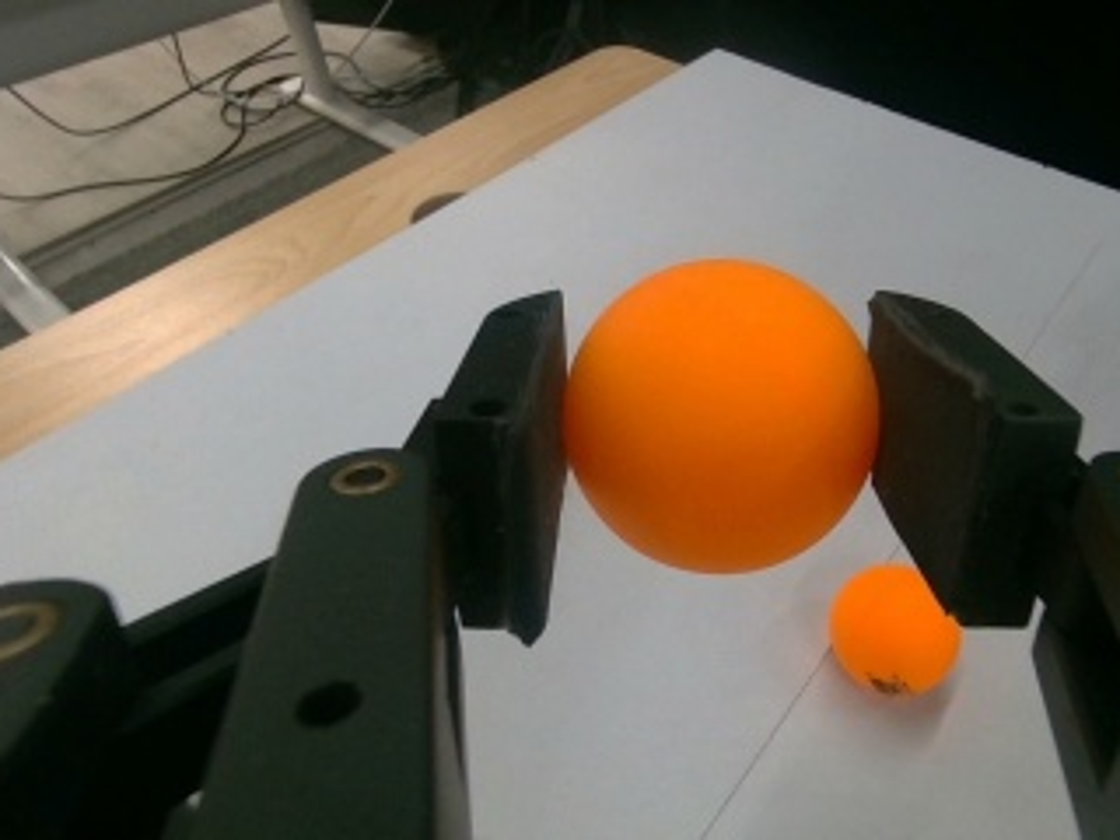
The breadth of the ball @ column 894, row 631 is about 3.8 centimetres.
